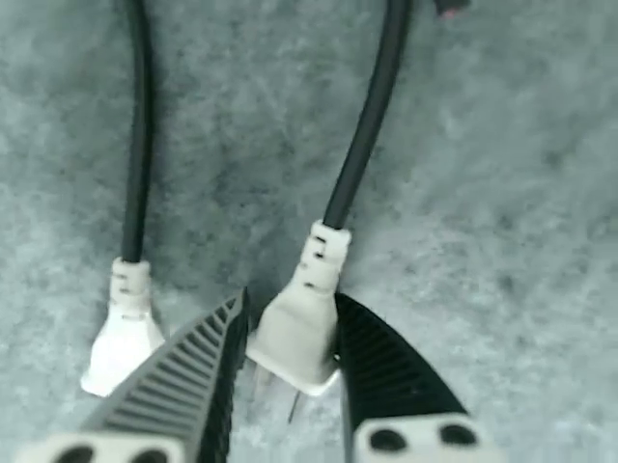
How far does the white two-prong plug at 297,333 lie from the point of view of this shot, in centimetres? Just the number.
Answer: 11.3
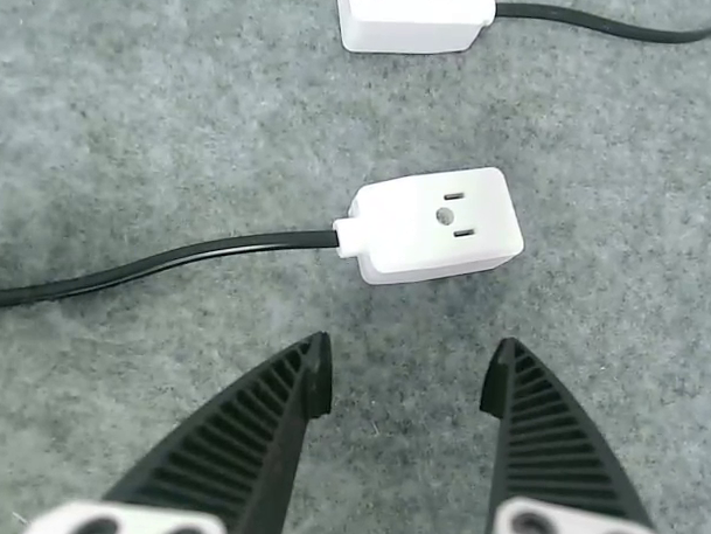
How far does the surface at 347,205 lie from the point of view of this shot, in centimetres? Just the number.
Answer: 17.7
